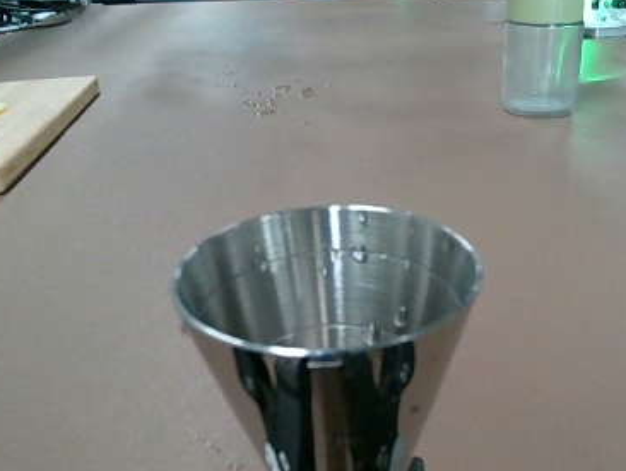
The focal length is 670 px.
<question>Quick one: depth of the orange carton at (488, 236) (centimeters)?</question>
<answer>No orange carton in view, so I can't say.</answer>
<question>Estimate the depth separation of the jigger at (329, 292) relative to pixel (356, 379). (in centimeters)</question>
<answer>That's about 3.5 centimeters.</answer>
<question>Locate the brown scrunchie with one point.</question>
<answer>I can't see the brown scrunchie here.</answer>
<question>How far back is pixel (284, 23) relative to pixel (211, 417), as seen by the camera (centimeters)?</question>
<answer>Just about 107.4 centimeters.</answer>
